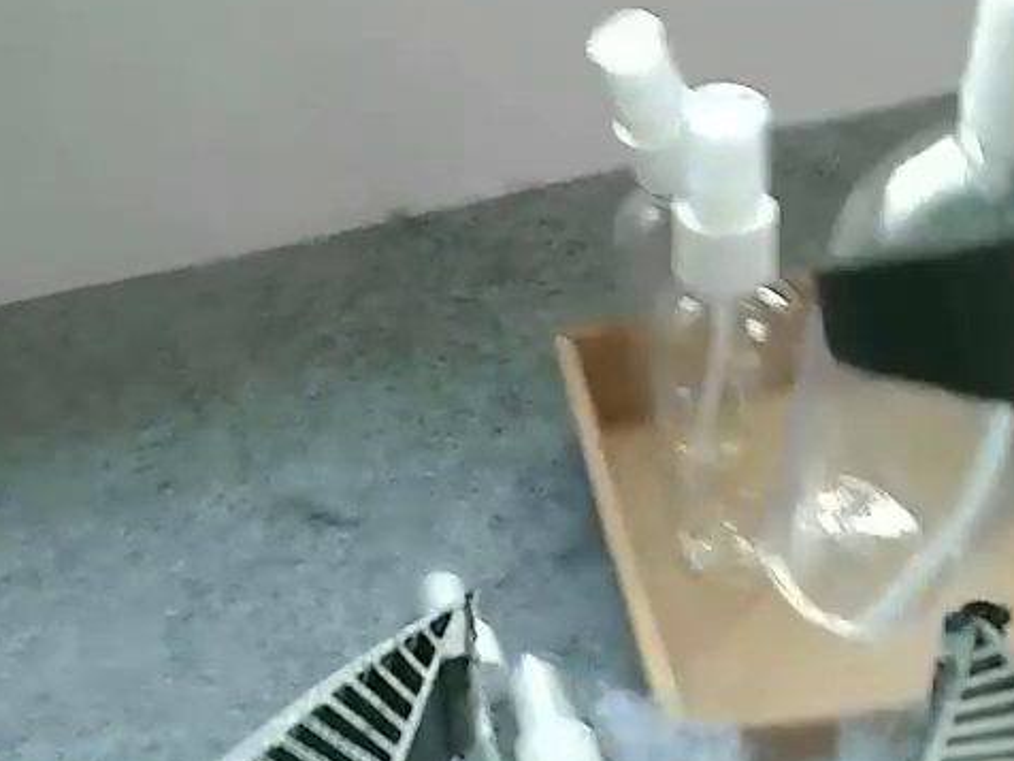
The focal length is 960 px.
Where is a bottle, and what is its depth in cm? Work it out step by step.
Pixel: (714, 333)
Edge pixels: (660, 319), (771, 334)
Apparent size = √((771 - 660)² + (334 - 319)²) = 112 px
Real size ≈ 2.8 cm
Distance = focal length · real size / apparent size = 960 · 2.8 / 112 = 24.0 cm
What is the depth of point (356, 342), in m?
0.409
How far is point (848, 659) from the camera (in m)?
0.267
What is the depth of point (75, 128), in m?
0.426
